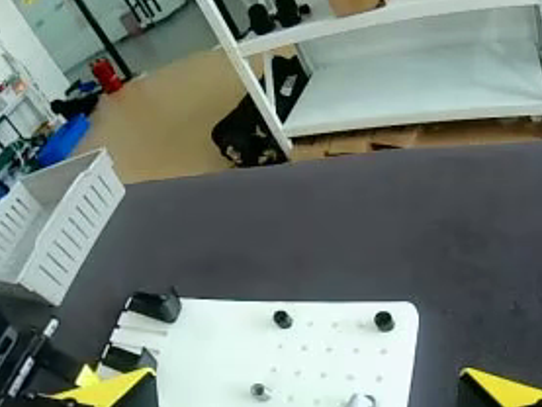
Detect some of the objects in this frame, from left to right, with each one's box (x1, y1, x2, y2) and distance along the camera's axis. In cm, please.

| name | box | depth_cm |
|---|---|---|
| black backpack | [211, 57, 309, 166] | 177.4 |
| cardboard box | [325, 129, 372, 157] | 165.4 |
| cardboard box | [370, 125, 421, 151] | 159.4 |

